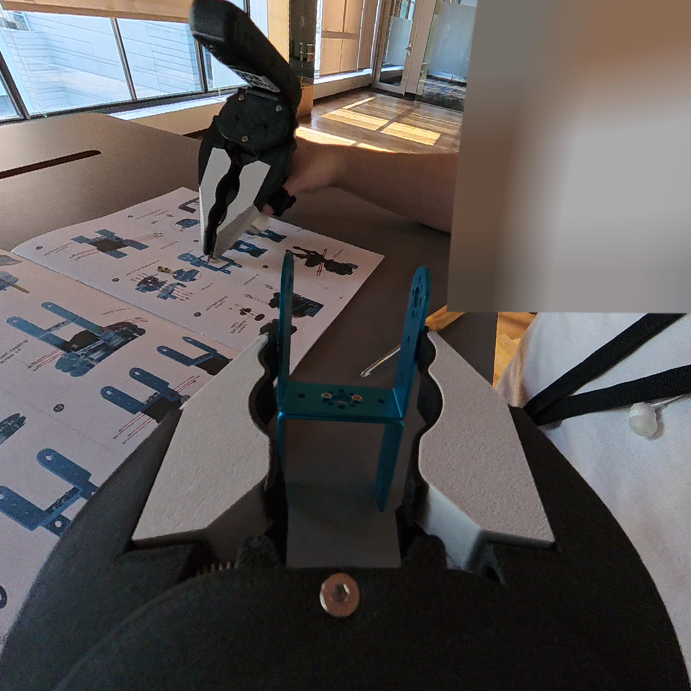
The point at (360, 523) and the point at (209, 295): distance?
A: 33 cm
B: 22 cm
B: 22 cm

Quick one: the point at (393, 150) or the point at (230, 9), which is farther out from the camera?
A: the point at (230, 9)
B: the point at (393, 150)
B: the point at (393, 150)

checking depth order, the point at (209, 295) or the point at (384, 148) nearer the camera?
A: the point at (384, 148)
B: the point at (209, 295)
B: the point at (209, 295)

Give the depth of the point at (665, 438) relative to the camera.
A: 8 cm
B: 4 cm
C: 36 cm
D: 17 cm
D: 17 cm

Find the distance between the point at (331, 159) and the camera.
A: 142 cm
B: 20 cm
C: 74 cm
D: 39 cm
D: 39 cm

Check whether the distance from the camera to the point at (360, 523) is below 8.9 cm.
A: No
B: Yes
A: No

dist the point at (665, 438) to the point at (331, 159)?
A: 39 cm
B: 21 cm
C: 11 cm
A: 39 cm

